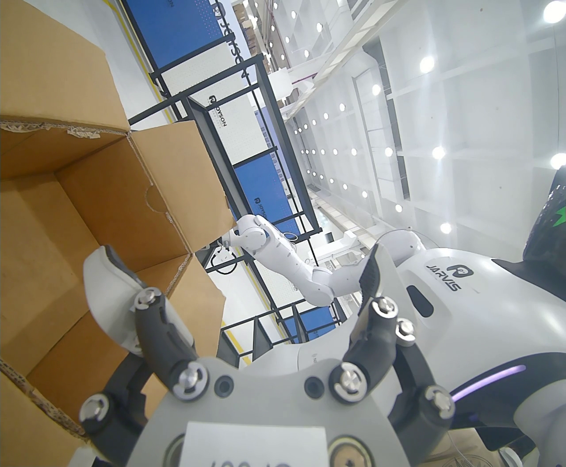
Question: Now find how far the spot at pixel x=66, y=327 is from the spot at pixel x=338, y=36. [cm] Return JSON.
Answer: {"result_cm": 594}

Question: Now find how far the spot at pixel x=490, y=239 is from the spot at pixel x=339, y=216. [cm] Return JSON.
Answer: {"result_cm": 351}

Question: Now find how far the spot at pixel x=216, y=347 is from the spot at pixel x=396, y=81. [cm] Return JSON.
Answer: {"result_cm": 569}

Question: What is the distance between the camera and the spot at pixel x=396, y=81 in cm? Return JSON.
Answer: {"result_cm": 410}

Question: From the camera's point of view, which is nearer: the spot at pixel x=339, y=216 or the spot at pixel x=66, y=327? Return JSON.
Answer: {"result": "spot at pixel x=66, y=327"}

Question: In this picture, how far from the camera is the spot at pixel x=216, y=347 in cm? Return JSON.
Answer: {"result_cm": 34}

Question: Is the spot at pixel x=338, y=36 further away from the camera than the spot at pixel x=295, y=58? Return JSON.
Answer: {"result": false}

